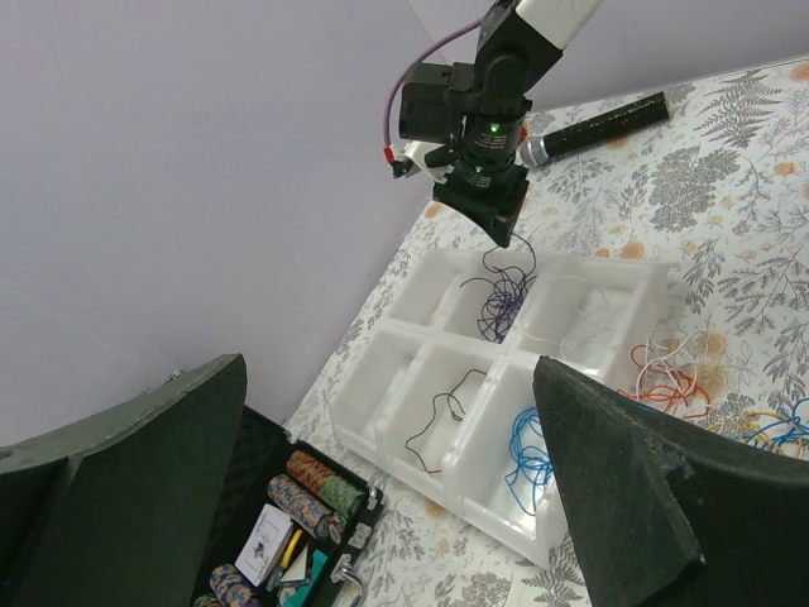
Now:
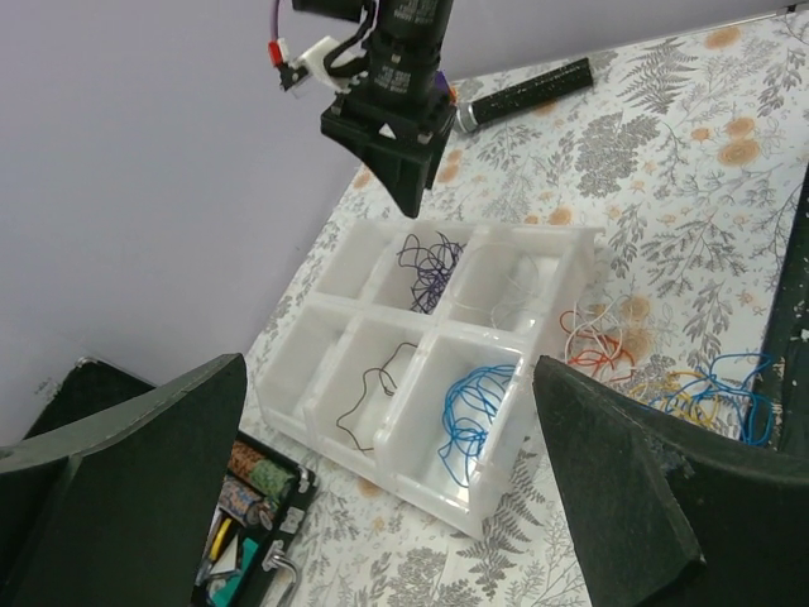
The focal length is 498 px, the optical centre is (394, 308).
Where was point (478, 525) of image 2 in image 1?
[544, 554]
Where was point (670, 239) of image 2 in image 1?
[750, 276]
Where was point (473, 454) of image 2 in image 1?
[540, 483]
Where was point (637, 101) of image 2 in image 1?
[716, 135]
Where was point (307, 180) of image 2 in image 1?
[381, 209]
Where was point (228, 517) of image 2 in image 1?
[299, 528]
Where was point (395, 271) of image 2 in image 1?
[464, 300]
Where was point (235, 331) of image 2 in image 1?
[308, 351]
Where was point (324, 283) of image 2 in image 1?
[395, 309]
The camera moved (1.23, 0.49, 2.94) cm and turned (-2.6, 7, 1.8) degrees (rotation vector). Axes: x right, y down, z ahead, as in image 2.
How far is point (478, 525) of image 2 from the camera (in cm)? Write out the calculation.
In image 1: (544, 554)
Lens distortion: small
With the camera's turn undone = (544, 554) rotated by (2.6, -7, -1.8) degrees = (484, 516)
Shift in y = 516 - 525 = -9 px, too small to triangulate
Estimated depth ≈ 45.7 cm
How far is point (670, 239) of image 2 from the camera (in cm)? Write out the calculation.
In image 1: (750, 276)
Lens distortion: small
With the camera's turn undone = (750, 276) rotated by (2.6, -7, -1.8) degrees = (665, 247)
Shift in y = 247 - 239 = 8 px, too small to triangulate
Estimated depth ≈ 54.2 cm
